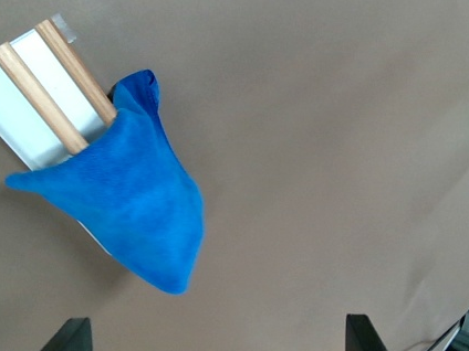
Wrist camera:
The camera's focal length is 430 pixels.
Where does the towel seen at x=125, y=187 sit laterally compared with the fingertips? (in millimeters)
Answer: left 88
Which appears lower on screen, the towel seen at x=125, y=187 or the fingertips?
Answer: the fingertips
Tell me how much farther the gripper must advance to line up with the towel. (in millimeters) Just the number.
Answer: 182
